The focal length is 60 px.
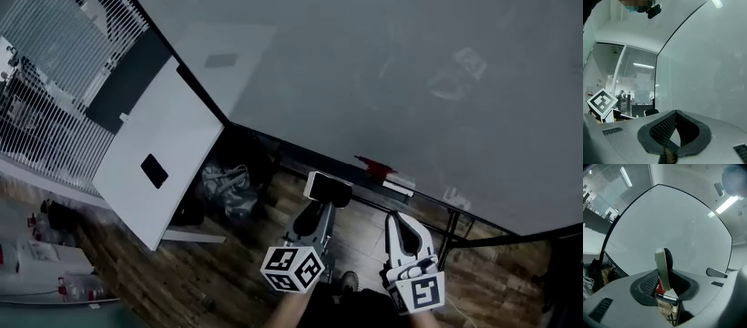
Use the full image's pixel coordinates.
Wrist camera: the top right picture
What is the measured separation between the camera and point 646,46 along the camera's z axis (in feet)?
4.96

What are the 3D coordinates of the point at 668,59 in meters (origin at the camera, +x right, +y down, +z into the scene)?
(0.022, -0.170, 0.451)

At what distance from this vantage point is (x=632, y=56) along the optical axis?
4.340 feet

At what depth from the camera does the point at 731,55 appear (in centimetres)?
9.8

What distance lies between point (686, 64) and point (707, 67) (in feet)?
0.36

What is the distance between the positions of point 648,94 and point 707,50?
128.7cm

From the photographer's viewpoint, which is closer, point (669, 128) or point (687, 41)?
point (669, 128)

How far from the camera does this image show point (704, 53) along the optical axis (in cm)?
18.1

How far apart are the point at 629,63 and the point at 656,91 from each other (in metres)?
1.09

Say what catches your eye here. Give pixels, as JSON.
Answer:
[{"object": "whiteboard", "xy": [737, 69]}]

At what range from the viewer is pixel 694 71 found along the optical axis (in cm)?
21.8

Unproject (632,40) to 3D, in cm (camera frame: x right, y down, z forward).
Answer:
(-89.2, -108.3, 137.4)

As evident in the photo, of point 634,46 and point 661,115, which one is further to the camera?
point 634,46

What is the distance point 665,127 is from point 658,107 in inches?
18.81

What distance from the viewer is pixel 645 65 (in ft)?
4.64

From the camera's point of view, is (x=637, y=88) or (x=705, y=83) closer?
(x=705, y=83)

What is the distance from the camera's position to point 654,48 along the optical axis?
1.60m

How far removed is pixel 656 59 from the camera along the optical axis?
75.4 cm
